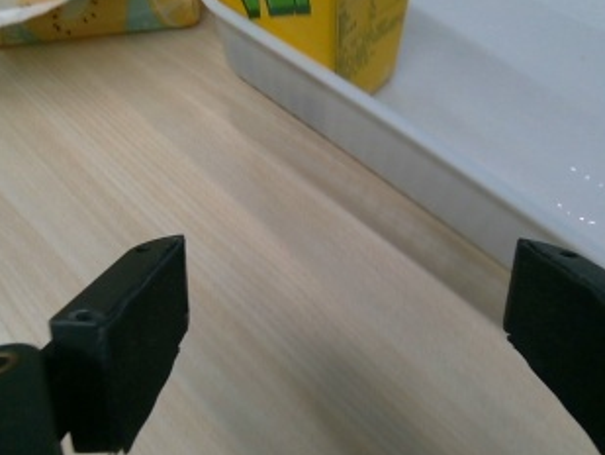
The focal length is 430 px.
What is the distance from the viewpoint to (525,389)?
13.7 cm

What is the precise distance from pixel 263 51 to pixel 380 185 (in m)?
0.067

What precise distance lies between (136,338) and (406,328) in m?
0.099

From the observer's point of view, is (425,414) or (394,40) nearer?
(425,414)

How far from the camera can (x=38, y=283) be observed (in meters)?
0.153

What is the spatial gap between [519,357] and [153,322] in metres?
0.121

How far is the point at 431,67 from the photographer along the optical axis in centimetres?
19.3

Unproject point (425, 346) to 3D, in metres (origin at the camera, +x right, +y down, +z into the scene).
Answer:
(0.041, 0.040, 0.143)

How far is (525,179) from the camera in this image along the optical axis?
16.8 centimetres

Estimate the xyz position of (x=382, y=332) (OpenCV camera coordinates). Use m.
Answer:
(0.027, 0.036, 0.145)

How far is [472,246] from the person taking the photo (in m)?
0.158

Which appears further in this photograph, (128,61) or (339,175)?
(128,61)

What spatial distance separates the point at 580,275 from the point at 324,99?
4.11 inches

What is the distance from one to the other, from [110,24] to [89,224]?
9.7cm

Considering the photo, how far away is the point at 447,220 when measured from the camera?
0.513ft

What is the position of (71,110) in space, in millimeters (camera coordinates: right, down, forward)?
(-101, -51, 185)

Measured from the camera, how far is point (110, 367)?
63 mm

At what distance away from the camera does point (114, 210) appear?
0.165 meters

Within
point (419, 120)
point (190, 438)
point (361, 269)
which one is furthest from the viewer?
point (419, 120)

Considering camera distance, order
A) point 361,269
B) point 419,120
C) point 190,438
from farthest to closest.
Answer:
point 419,120 > point 361,269 > point 190,438

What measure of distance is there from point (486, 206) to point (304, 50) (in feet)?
0.270

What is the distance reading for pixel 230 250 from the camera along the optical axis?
15.8 cm

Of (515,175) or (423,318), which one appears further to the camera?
(515,175)
